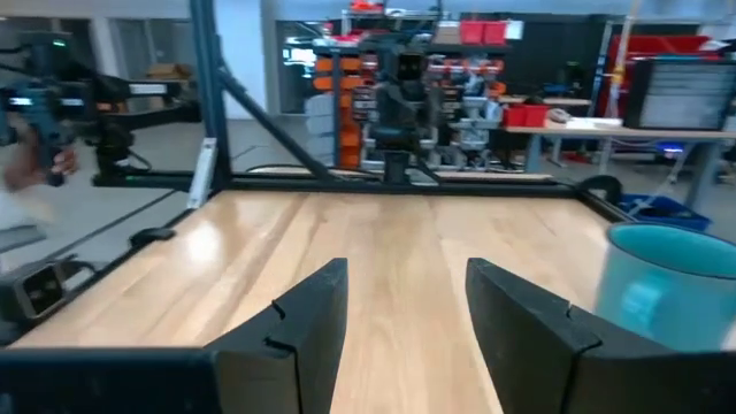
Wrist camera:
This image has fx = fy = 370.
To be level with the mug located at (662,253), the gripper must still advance 166 millimetres.
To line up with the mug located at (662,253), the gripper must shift right.
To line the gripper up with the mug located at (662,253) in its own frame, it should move 222 millimetres right and 81 millimetres down.
